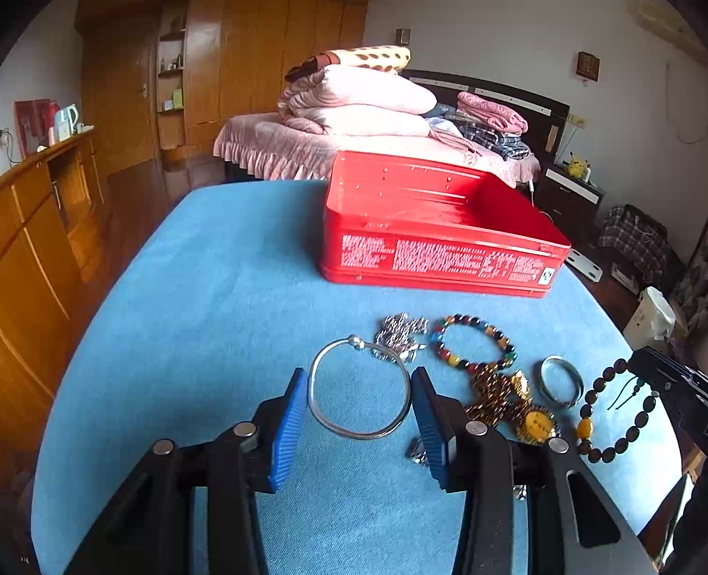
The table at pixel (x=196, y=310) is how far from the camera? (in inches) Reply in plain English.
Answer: The distance between the lens and the table at pixel (x=196, y=310) is 8.4 in.
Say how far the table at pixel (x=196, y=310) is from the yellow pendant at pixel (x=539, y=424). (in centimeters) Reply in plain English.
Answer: A string stretched from the table at pixel (x=196, y=310) to the yellow pendant at pixel (x=539, y=424) would measure 27.5 cm.
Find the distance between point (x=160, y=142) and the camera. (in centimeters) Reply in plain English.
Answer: From where the picture was taken, point (x=160, y=142) is about 247.5 cm away.
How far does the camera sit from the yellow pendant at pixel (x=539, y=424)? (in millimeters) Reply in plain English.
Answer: The distance from the camera to the yellow pendant at pixel (x=539, y=424) is 146 mm.
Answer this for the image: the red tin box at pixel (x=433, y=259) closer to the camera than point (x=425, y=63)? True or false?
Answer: True
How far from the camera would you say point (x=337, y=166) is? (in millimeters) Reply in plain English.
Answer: Relative to the camera, point (x=337, y=166) sits at a depth of 342 mm.
